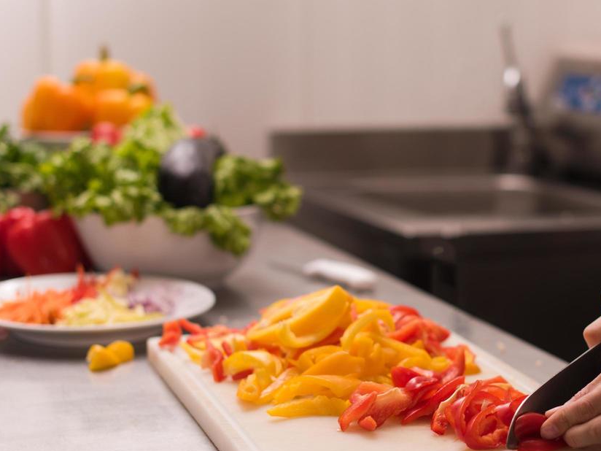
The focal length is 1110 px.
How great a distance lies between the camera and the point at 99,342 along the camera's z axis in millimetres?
1287

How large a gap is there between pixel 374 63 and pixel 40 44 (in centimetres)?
79

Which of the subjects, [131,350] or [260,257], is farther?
[260,257]

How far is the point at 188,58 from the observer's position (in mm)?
2637

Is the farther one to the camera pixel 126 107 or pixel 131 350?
pixel 126 107

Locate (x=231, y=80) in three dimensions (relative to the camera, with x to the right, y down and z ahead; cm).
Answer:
(-16, -34, 267)

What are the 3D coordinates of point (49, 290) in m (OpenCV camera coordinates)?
(-0.31, 0.08, 1.42)

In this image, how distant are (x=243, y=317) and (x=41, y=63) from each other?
1.36 m

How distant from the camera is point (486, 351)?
1206mm

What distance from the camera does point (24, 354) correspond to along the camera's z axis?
1268 mm

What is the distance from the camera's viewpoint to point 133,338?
1296 millimetres

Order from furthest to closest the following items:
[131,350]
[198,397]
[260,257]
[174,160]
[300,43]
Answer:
[300,43], [260,257], [174,160], [131,350], [198,397]

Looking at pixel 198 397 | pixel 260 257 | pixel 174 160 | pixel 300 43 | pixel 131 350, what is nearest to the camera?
pixel 198 397

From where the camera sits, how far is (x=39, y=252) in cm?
157

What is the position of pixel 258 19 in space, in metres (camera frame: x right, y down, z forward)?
(-0.10, -0.49, 2.66)

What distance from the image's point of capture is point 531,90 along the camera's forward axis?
2.89 m

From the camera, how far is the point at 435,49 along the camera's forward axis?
2.80 metres

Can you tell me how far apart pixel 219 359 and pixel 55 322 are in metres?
0.31

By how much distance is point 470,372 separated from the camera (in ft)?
3.59

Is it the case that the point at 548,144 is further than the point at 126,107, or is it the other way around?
the point at 548,144

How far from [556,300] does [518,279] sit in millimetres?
94

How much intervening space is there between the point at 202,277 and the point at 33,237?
24 cm

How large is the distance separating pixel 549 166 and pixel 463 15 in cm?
44
